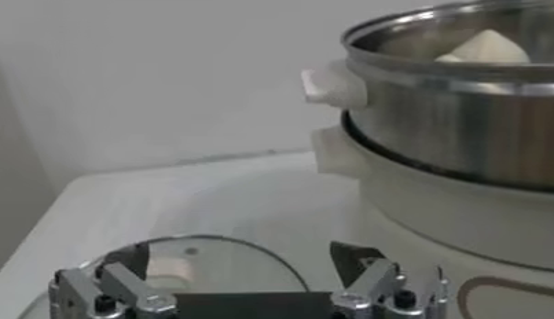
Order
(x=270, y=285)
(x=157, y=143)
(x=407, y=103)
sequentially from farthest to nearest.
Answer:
1. (x=157, y=143)
2. (x=270, y=285)
3. (x=407, y=103)

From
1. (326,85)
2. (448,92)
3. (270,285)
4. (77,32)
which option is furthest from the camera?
(77,32)

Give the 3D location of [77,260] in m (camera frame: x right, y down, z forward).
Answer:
(-0.230, 0.117, 0.500)

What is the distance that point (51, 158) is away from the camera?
2.330ft

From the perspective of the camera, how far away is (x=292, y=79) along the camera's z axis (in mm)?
688

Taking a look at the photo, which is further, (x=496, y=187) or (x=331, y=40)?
(x=331, y=40)

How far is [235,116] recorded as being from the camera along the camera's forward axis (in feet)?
2.31

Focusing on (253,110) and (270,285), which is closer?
(270,285)

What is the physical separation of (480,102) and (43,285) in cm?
44.5

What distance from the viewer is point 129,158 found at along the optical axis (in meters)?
0.72

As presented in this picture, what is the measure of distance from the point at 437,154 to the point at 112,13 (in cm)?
51.8

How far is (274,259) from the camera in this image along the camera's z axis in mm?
472

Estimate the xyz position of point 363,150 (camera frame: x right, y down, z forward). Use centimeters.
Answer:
(6.5, -0.7, 36.0)

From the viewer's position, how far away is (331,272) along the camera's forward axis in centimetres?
45.6

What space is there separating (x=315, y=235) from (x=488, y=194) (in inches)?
9.77

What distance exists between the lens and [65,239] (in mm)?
541

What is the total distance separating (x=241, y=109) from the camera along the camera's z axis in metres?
0.70

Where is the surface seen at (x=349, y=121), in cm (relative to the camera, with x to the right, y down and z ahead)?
(6.2, -3.3, 40.5)

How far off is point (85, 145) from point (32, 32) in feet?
0.63

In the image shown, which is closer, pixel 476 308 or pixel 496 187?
pixel 496 187

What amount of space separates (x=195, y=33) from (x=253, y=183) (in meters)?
0.23

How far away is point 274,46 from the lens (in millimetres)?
666

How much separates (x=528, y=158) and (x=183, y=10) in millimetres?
505
